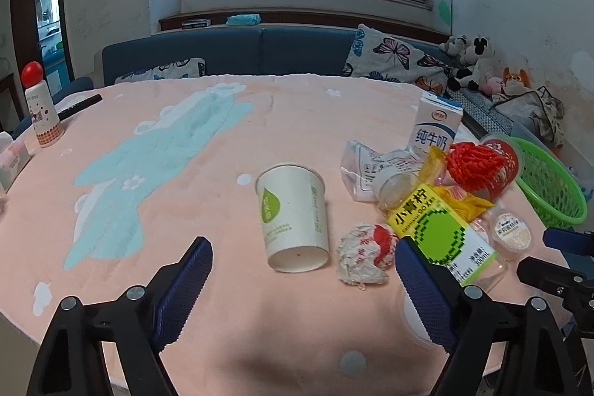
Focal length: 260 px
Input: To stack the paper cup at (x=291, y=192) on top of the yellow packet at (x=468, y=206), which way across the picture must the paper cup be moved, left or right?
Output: right
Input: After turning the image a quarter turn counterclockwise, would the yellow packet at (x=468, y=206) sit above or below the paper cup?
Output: above
